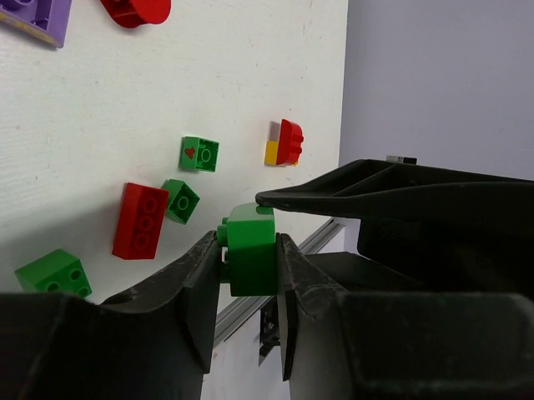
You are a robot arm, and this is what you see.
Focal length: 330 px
The green lego located at column 58, row 271 and the green brick located at column 198, row 153: distance, in inches?
6.4 inches
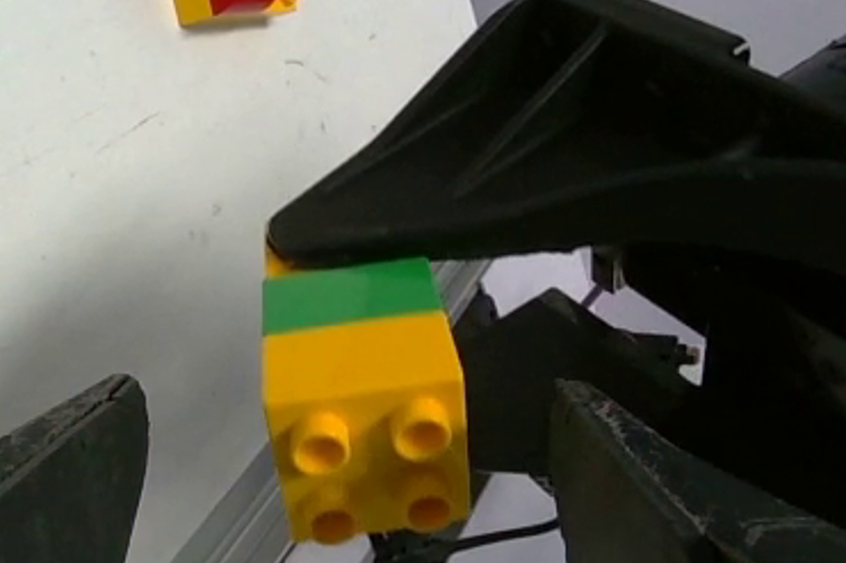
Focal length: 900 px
The yellow square brick located at column 361, row 397 and the long green lego located at column 306, row 299: distance, in inches?
1.1 inches
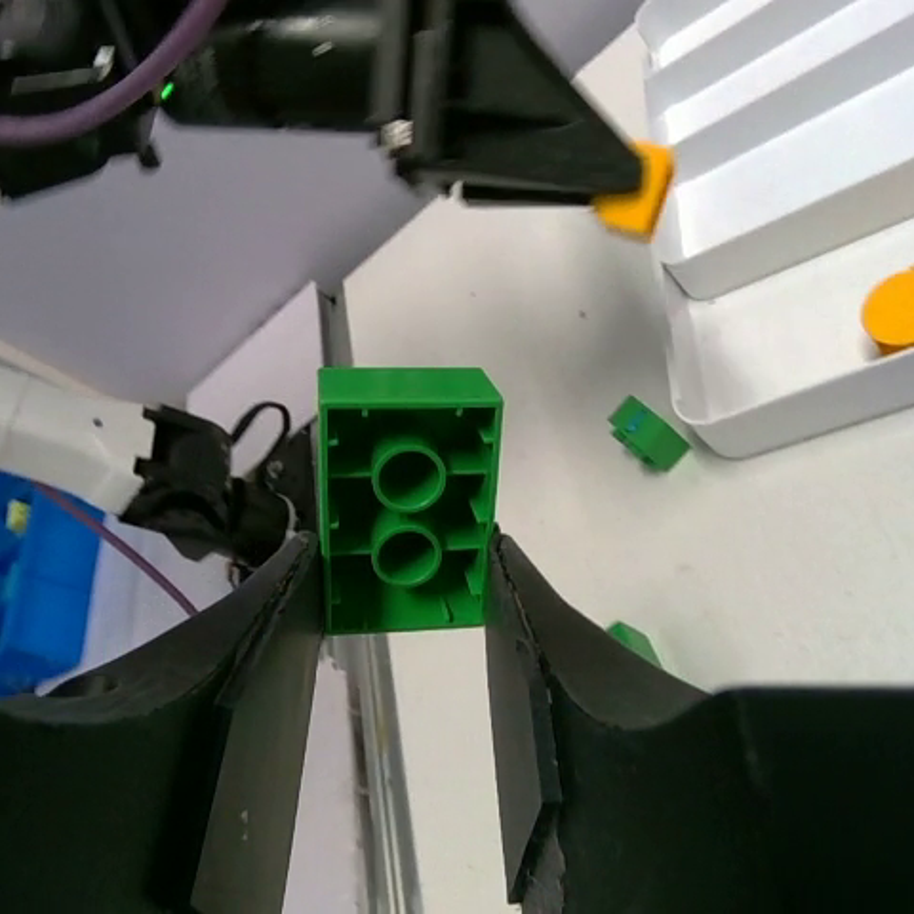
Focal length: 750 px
The green lego located at column 638, row 427 and the green studded plastic brick located at column 410, row 437: distance, in inches?
11.4 inches
